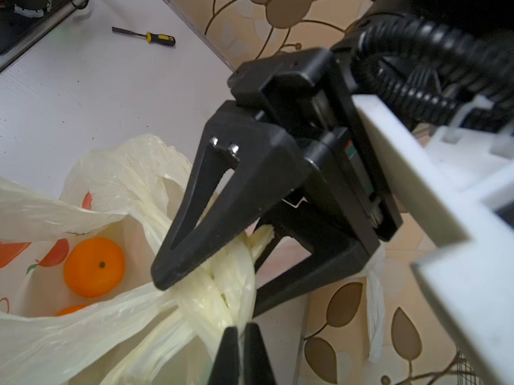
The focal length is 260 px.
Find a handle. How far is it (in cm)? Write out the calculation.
Location: (159, 39)
Edges: (146, 36), (175, 42)
Span in the image = √((175 − 146)² + (42 − 36)²) = 30 px
Real span ≈ 6.2 cm
Distance from the camera = focal length × real span / span in the image = 260 × 6.2 / 30 = 53.7 cm
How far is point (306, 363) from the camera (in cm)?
60.0
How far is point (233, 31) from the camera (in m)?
0.668
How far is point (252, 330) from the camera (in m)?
0.090
